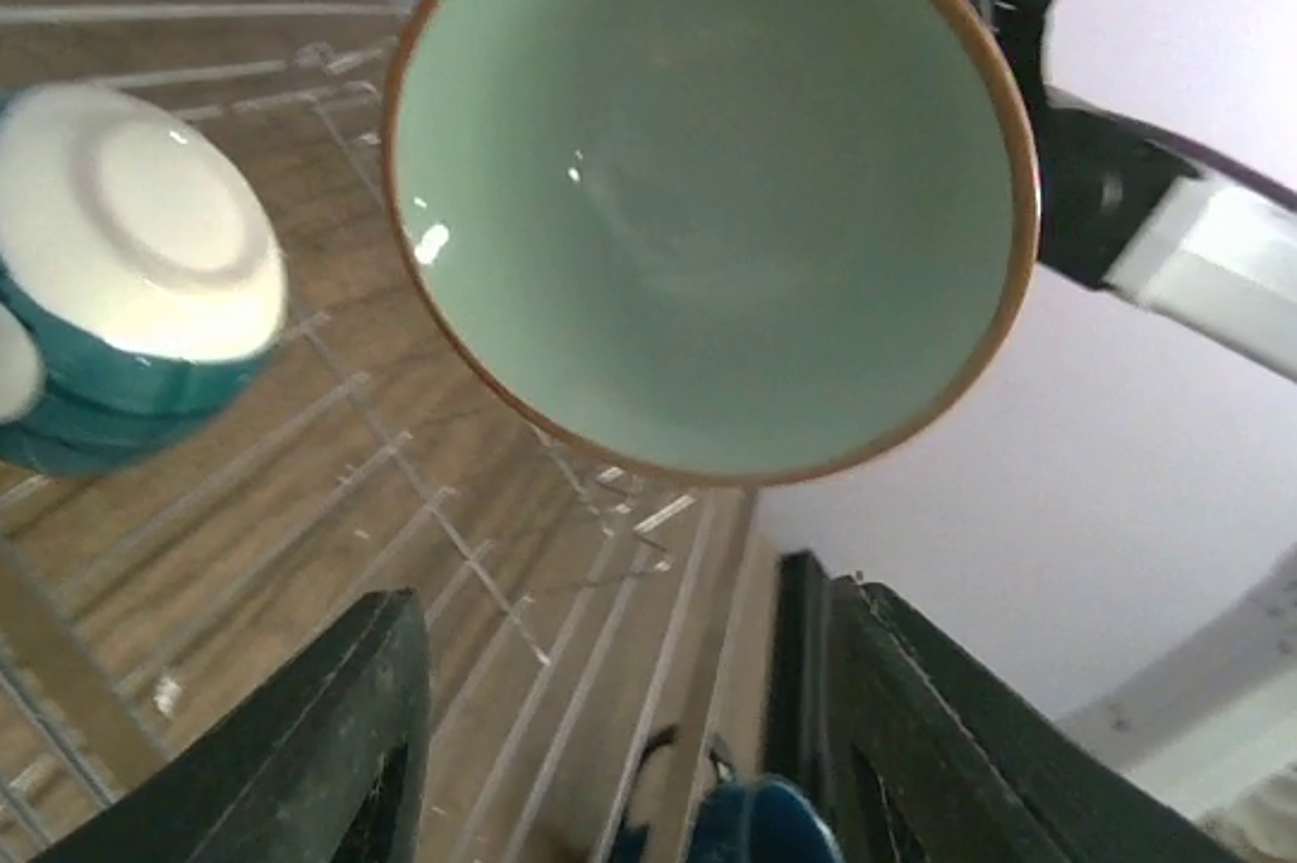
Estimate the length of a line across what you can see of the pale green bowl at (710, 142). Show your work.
Real size ≈ 11.4 cm
Edge pixels: (387, 174), (1034, 174)
Size in pixels = 1034 - 387 = 647 px
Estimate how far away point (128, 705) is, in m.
0.274
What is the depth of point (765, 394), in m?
0.191
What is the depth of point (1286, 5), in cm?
58.9
